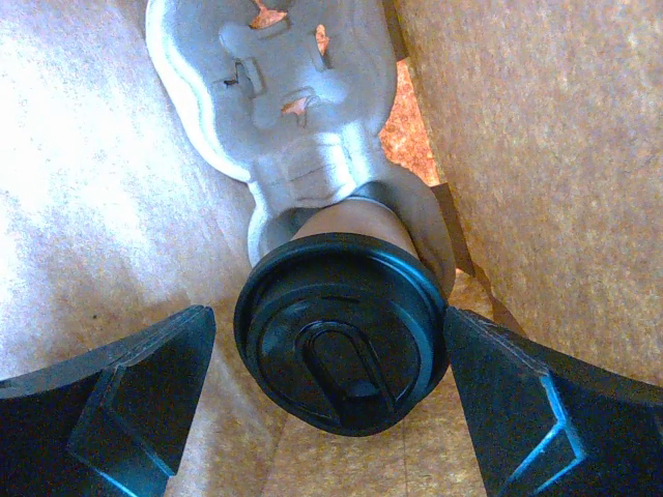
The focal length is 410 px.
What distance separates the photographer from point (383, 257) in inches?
5.48

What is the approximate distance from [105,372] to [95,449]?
0.01m

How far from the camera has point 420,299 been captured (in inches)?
5.53

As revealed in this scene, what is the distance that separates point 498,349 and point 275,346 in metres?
0.07

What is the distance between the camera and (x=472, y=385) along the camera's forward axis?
0.12 m

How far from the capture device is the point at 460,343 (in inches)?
5.18

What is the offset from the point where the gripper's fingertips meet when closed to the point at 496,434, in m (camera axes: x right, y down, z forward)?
(0.046, 0.030, -0.045)

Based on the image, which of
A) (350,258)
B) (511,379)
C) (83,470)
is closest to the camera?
(83,470)

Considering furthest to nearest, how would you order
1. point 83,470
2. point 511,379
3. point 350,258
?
point 350,258 → point 511,379 → point 83,470

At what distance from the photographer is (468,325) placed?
125 mm

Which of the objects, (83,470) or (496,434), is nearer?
(83,470)

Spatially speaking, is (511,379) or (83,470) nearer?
(83,470)

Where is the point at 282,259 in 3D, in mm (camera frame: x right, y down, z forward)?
(-16, 4, 141)

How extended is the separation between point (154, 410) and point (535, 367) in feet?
0.30

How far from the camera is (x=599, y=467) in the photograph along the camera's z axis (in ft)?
0.21

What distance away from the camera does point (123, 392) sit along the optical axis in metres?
0.09

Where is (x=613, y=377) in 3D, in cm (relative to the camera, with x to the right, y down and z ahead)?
(5.7, 2.6, 8.1)

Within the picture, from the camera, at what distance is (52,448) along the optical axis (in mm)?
66

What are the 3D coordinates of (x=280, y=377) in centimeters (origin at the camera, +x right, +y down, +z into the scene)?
(-1.8, 4.7, 14.7)

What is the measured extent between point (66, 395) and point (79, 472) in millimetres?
16

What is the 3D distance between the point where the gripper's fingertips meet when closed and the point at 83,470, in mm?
89

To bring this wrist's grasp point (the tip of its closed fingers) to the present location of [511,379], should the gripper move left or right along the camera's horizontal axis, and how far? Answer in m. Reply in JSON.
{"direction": "right", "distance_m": 0.046}

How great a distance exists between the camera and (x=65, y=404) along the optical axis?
69mm
